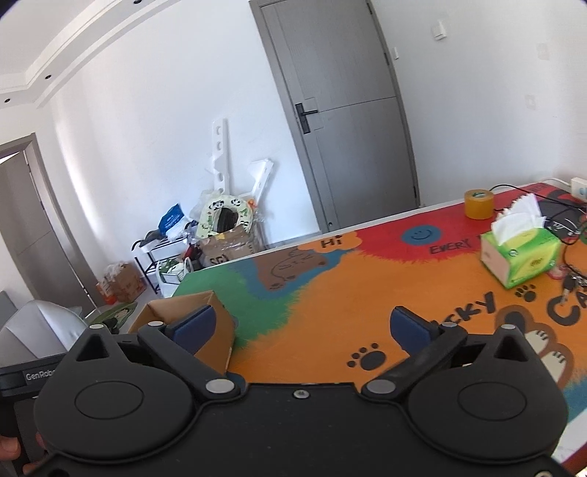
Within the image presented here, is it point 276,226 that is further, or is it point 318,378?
point 276,226

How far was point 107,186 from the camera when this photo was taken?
6.609ft

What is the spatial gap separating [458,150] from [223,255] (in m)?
1.660

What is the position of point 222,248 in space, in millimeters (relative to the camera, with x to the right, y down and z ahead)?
(-560, 52, 1898)

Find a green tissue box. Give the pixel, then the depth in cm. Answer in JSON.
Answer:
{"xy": [521, 253], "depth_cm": 32.0}

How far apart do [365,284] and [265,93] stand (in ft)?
5.699

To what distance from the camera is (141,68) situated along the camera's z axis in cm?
158.6

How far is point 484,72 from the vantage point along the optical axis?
735 millimetres

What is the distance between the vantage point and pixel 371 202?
6.951 ft

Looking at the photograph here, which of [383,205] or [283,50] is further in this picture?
[383,205]

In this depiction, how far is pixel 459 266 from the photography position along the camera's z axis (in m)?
0.442

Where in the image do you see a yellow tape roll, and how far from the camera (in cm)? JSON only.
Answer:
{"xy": [479, 204], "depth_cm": 53.8}

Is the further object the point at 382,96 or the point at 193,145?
the point at 193,145

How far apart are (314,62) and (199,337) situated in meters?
2.024

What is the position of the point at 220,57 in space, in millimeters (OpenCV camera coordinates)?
(-594, -1338, 1613)

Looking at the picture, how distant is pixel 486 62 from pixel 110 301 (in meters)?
3.330

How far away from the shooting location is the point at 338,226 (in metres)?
2.202

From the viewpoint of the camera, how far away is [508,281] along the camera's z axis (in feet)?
1.106

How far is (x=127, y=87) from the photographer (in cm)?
164.5
